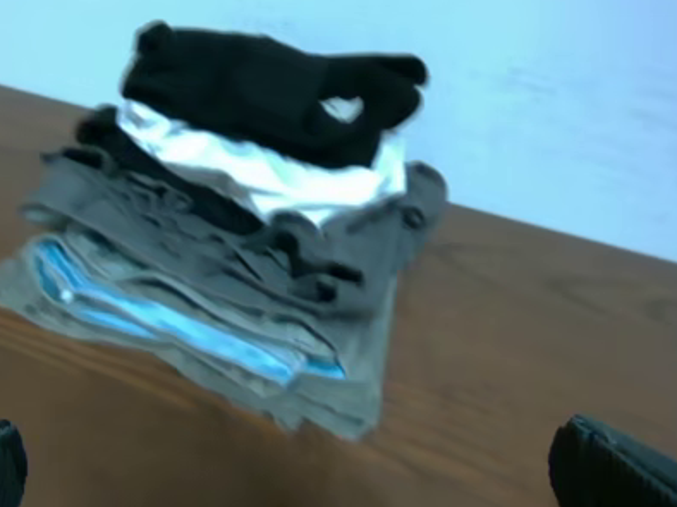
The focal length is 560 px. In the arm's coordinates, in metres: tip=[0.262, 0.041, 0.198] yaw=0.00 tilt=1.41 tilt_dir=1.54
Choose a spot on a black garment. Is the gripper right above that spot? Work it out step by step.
Black garment: at (224, 79)
Where the gripper would land: below the picture
Gap right in the picture ≈ -0.038 m
Gap up in the picture ≈ 0.342 m
Picture right, in the arm's axes = (cos(yaw), sin(yaw)) = (cos(0.00), sin(0.00)) = (1.000, 0.000)
Picture up, in the arm's axes = (-sin(yaw), cos(yaw)) = (0.000, 1.000)
Move = gap right × picture right + gap up × picture up = -0.038 × (1.000, 0.000) + 0.342 × (0.000, 1.000) = (-0.038, 0.342) m
New position = tip + move = (0.262, 0.041) + (-0.038, 0.342) = (0.224, 0.383) m
Length of the move = √((-0.038)² + 0.342²) = 0.344 m
Lined up (within 0.02 m)? 0.344 ≥ 0.02, so no
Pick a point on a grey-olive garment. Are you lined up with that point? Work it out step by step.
Grey-olive garment: at (318, 272)
Where the gripper would land: below the picture
Gap right in the picture ≈ 0.042 m
Gap up in the picture ≈ 0.213 m
Picture right, in the arm's axes = (cos(yaw), sin(yaw)) = (cos(0.00), sin(0.00)) = (1.000, 0.000)
Picture up, in the arm's axes = (-sin(yaw), cos(yaw)) = (0.000, 1.000)
Move = gap right × picture right + gap up × picture up = 0.042 × (1.000, 0.000) + 0.213 × (0.000, 1.000) = (0.042, 0.213) m
New position = tip + move = (0.262, 0.041) + (0.042, 0.213) = (0.304, 0.254) m
Length of the move = √(0.042² + 0.213²) = 0.217 m
Lined up (within 0.02 m)? 0.217 ≥ 0.02, so no
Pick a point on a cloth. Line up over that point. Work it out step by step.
Cloth: at (274, 183)
Where the gripper would land: below the picture
Gap right in the picture ≈ 0.008 m
Gap up in the picture ≈ 0.277 m
Picture right, in the arm's axes = (cos(yaw), sin(yaw)) = (cos(0.00), sin(0.00)) = (1.000, 0.000)
Picture up, in the arm's axes = (-sin(yaw), cos(yaw)) = (0.000, 1.000)
Move = gap right × picture right + gap up × picture up = 0.008 × (1.000, 0.000) + 0.277 × (0.000, 1.000) = (0.008, 0.277) m
New position = tip + move = (0.262, 0.041) + (0.008, 0.277) = (0.270, 0.318) m
Length of the move = √(0.008² + 0.277²) = 0.277 m
Already lined up (within 0.02 m)? 0.277 ≥ 0.02, so no
